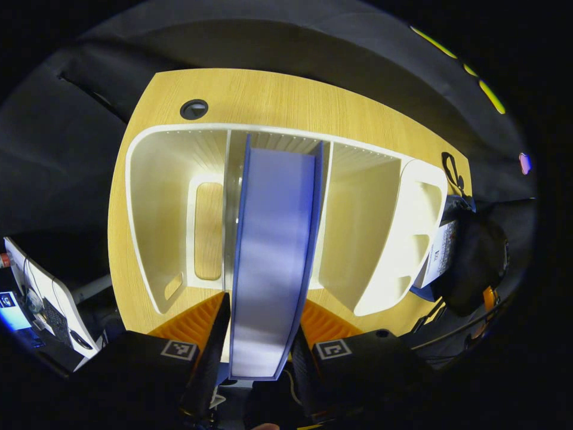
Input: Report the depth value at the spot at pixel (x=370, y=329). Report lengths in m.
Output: 0.365
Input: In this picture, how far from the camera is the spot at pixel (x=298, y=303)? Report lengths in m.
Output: 0.108
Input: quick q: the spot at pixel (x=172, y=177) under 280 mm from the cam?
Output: yes
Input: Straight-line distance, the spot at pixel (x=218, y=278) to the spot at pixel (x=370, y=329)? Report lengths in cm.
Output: 40.8
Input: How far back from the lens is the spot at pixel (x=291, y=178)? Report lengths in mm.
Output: 113
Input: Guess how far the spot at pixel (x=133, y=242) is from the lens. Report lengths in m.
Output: 0.121
